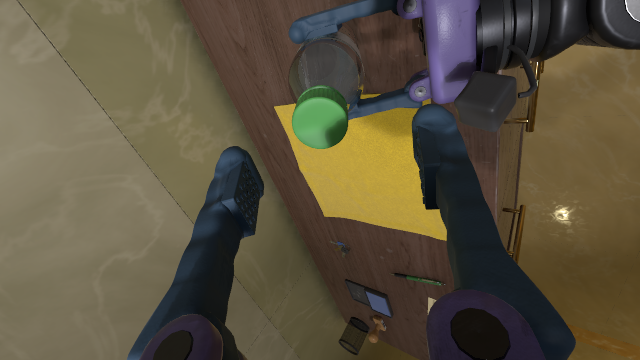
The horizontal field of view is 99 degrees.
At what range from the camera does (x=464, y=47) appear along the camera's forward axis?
0.632ft

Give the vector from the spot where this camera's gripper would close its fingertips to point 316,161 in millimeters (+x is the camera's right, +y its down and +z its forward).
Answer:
(-13, -27, 455)

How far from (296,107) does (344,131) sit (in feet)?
0.101

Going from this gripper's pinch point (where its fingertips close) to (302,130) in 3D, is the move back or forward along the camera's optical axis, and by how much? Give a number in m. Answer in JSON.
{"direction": "forward", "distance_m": 0.027}

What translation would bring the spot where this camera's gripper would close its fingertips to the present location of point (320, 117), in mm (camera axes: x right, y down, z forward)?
(-5, -23, 22)

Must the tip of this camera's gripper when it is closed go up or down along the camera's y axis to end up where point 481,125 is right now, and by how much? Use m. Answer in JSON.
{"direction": "up", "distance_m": 0.019}

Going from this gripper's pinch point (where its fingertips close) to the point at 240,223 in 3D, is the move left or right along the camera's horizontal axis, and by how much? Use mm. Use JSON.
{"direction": "left", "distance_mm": 38}

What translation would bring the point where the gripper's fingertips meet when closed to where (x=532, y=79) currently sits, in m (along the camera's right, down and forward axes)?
(0.115, -0.044, 0.021)

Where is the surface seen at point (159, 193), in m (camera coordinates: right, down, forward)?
(-0.319, 0.027, 0.549)

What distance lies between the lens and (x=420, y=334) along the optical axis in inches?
32.99

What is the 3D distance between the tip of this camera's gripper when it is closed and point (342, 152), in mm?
399

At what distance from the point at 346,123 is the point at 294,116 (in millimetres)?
30

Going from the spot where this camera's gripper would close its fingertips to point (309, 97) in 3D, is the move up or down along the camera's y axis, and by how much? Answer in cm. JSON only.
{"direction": "up", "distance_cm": 3.3}

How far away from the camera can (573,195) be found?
3.927 feet

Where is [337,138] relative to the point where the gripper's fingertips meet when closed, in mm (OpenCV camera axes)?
(5, -12, 29)

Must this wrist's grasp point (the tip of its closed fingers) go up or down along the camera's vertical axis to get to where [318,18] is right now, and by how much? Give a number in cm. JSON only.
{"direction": "up", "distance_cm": 11.3}

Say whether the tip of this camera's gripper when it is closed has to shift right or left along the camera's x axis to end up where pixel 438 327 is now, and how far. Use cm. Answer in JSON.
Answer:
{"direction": "right", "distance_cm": 1.7}

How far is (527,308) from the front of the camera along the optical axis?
53mm

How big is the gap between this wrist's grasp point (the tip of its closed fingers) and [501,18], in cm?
14.3

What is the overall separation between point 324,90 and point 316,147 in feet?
0.110
